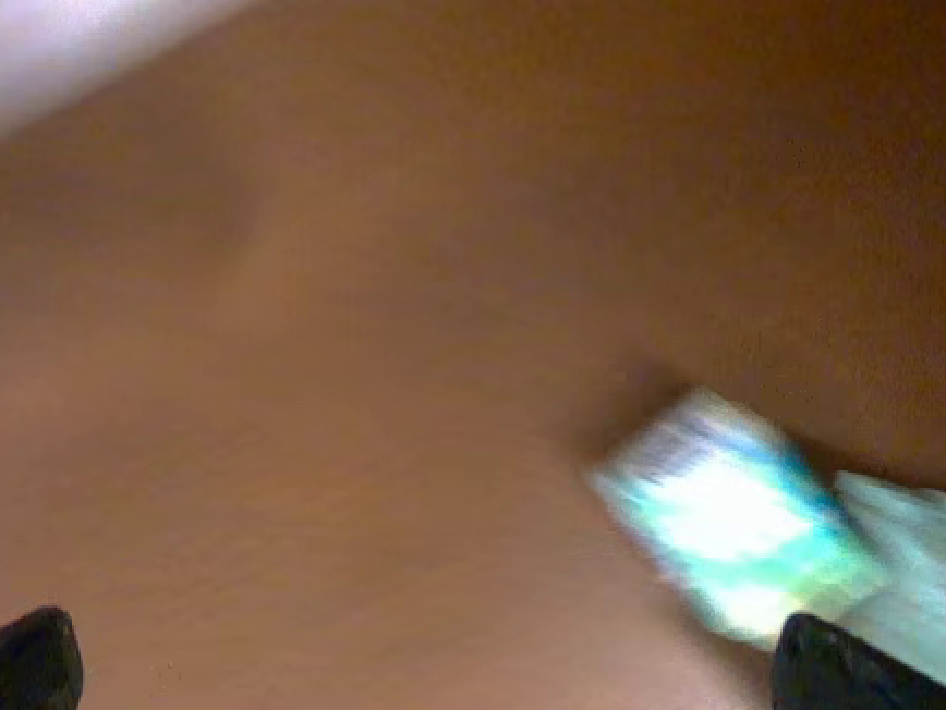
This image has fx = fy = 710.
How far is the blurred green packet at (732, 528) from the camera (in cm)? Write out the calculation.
Actual size ≈ 7.3 cm
Edges: (672, 580), (808, 464)
Size in the image = √((808 − 672)² + (580 − 464)²) = 179 px
Distance = focal length × actual size / size in the image = 710 × 7.3 / 179 = 29.0 cm
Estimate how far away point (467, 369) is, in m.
0.306
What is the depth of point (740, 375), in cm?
29.6
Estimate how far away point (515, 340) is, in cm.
30.6
